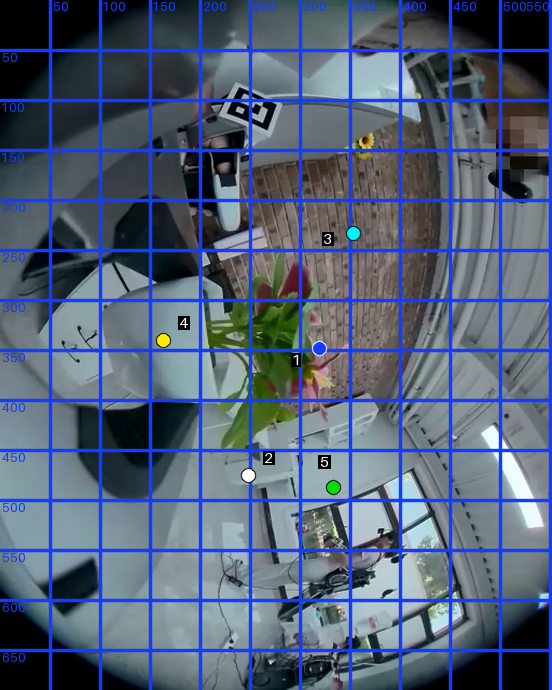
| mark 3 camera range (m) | 0.83 |
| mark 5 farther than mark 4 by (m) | 1.95 |
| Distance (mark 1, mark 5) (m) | 2.35 |
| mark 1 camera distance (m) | 1.36 |
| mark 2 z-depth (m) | 1.51 |
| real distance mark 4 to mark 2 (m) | 2.06 |
